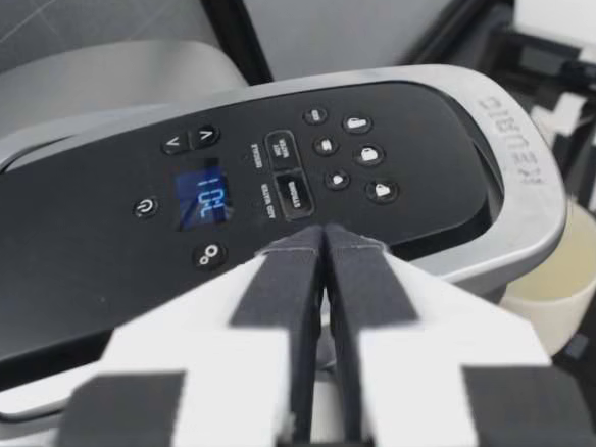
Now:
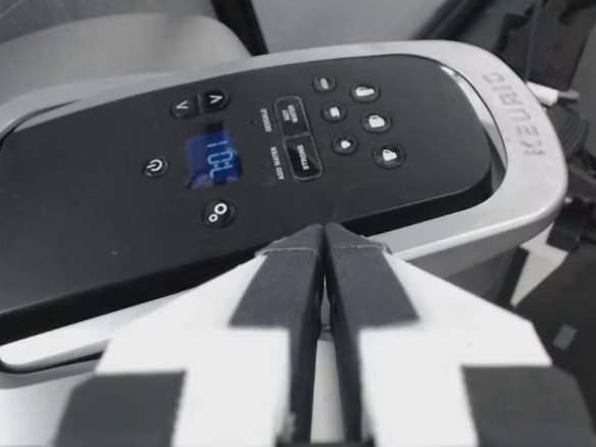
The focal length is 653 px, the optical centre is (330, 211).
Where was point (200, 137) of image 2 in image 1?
[191, 174]
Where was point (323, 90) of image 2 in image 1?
[314, 122]
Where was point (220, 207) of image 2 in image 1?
[211, 249]
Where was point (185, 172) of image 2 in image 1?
[176, 212]
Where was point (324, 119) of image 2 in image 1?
[315, 153]
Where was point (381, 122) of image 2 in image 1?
[373, 155]
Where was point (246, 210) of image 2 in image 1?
[237, 251]
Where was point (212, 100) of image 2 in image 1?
[203, 136]
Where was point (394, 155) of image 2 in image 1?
[387, 190]
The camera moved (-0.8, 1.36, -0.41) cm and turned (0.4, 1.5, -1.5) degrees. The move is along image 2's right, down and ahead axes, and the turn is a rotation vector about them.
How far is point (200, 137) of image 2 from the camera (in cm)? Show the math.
Same point in image 1: (191, 174)
Lens distortion: small
With the camera's turn undone = (191, 174) rotated by (-0.4, -1.5, 1.5) degrees = (174, 174)
Parallax in y = 174 − 137 = 37 px
Pixels from centre = 174 − 211 = -37 px
Depth = (focal length × move down − pixels from centre × move ahead) ÷ parallax = (653 × 1.36 − (-37) × (-0.41)) ÷ 37 = (888.08 − 15.17) ÷ 37 = 872.91 ÷ 37 = 23.6 cm
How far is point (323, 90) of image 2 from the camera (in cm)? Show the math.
Same point in image 1: (314, 122)
Lens distortion: small
With the camera's turn undone = (314, 122) rotated by (-0.4, -1.5, 1.5) degrees = (299, 126)
Parallax in y = 126 − 90 = 36 px
Pixels from centre = 126 − 211 = -85 px
Depth = (focal length × move down − pixels from centre × move ahead) ÷ parallax = (653 × 1.36 − (-85) × (-0.41)) ÷ 36 = (888.08 − 34.85) ÷ 36 = 853.23 ÷ 36 = 23.7 cm
